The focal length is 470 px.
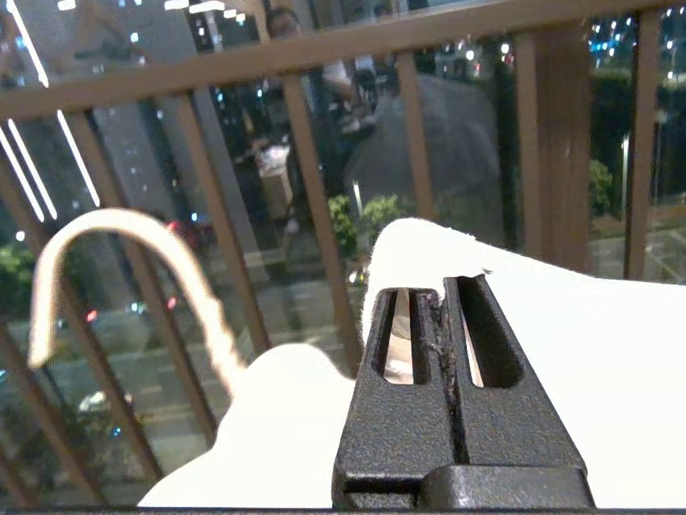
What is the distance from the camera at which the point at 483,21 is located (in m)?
0.319

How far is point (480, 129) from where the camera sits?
52.7cm

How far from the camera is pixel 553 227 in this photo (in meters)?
0.549

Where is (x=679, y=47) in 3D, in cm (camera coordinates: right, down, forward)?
(35.7, -22.3, 45.9)

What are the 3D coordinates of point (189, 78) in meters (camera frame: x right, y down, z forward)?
(-0.124, -0.145, 0.393)

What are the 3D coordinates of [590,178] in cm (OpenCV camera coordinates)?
(29.2, -9.4, 52.5)

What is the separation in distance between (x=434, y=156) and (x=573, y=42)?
0.194 meters

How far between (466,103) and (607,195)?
0.664 ft

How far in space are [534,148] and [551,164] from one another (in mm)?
32

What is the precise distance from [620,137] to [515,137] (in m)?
0.122

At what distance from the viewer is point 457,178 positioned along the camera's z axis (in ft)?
1.808

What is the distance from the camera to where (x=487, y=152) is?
1.749 feet

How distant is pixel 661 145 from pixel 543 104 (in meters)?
0.147

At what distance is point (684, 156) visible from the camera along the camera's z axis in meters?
0.502

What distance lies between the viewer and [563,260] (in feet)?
1.852

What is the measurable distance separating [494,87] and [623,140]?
162mm

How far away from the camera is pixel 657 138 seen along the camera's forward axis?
0.499 metres

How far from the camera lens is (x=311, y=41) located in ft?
1.188
